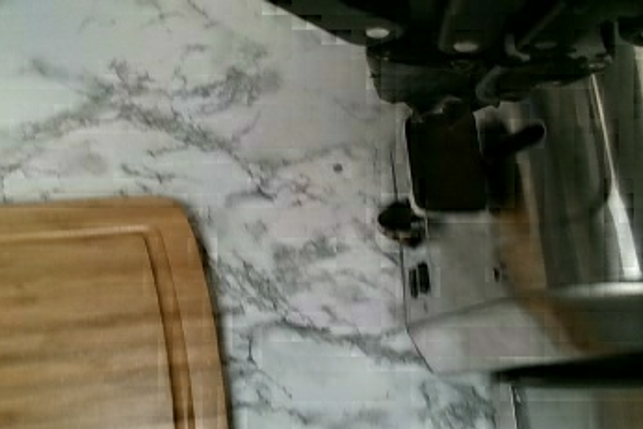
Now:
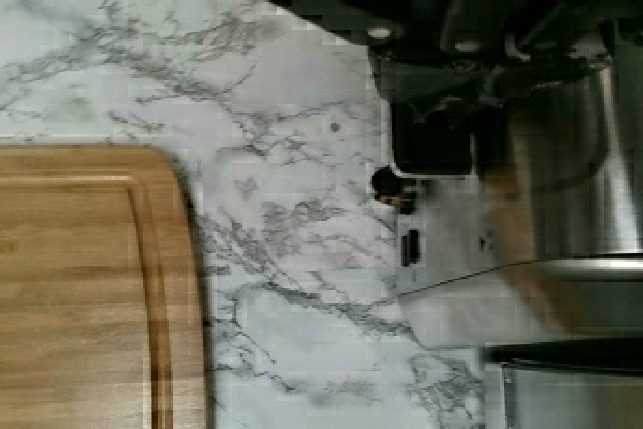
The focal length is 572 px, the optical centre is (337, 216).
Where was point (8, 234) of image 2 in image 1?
[30, 287]
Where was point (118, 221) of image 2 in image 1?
[135, 270]
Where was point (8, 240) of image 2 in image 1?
[30, 293]
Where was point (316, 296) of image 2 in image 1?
[328, 329]
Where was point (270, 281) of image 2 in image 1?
[283, 318]
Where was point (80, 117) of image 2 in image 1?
[94, 172]
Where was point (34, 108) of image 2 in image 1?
[49, 165]
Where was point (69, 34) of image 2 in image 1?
[81, 93]
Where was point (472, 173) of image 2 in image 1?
[486, 212]
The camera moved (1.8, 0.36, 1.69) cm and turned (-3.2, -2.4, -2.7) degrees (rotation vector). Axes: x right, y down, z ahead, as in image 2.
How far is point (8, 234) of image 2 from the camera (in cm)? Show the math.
Match in image 1: (30, 287)
Lens distortion: small
Corrected for the turn = (30, 287) rotated by (3.2, 2.4, 2.7) degrees = (59, 240)
Disparity in x = 59 - 8 = 51 px
Pixels from centre = 59 - 337 = -278 px
Depth = (focal length × move right - pixels from centre × move ahead) / disparity = (572 × 1.8 - (-278) × 1.69) / 51 = (1029.6 - (-469.82)) / 51 = 1499.42 / 51 = 29.4 cm
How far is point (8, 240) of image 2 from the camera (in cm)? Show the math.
Match in image 1: (30, 293)
Lens distortion: small
Corrected for the turn = (30, 293) rotated by (3.2, 2.4, 2.7) degrees = (59, 246)
Disparity in x = 59 - 8 = 51 px
Pixels from centre = 59 - 337 = -278 px
Depth = (focal length × move right - pixels from centre × move ahead) / disparity = (572 × 1.8 - (-278) × 1.69) / 51 = (1029.6 - (-469.82)) / 51 = 1499.42 / 51 = 29.4 cm
